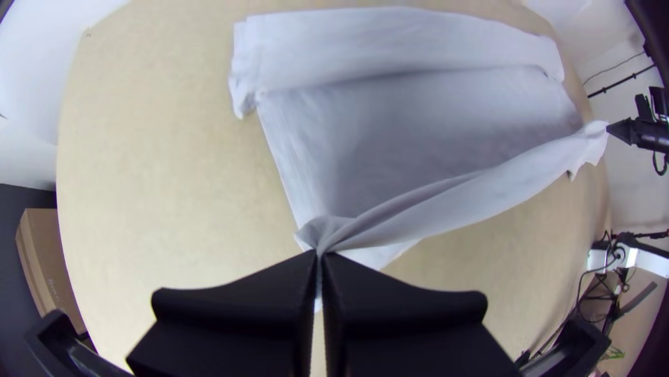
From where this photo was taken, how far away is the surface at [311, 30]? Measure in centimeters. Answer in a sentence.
It's roughly 22.1 centimeters from the lens.

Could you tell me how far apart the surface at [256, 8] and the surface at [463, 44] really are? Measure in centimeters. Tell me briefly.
approx 27.9 centimeters

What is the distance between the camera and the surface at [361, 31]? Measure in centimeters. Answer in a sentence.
That's 22.8 centimeters.

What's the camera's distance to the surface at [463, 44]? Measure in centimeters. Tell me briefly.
Approximately 24.6 centimeters.

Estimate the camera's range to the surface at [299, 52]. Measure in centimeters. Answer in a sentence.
Its depth is about 21.5 centimeters.

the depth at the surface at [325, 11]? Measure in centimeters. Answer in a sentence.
It's roughly 22.6 centimeters from the lens.

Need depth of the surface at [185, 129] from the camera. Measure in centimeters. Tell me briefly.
Around 19.9 centimeters.

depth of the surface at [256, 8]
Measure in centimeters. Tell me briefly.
Approximately 21.8 centimeters.

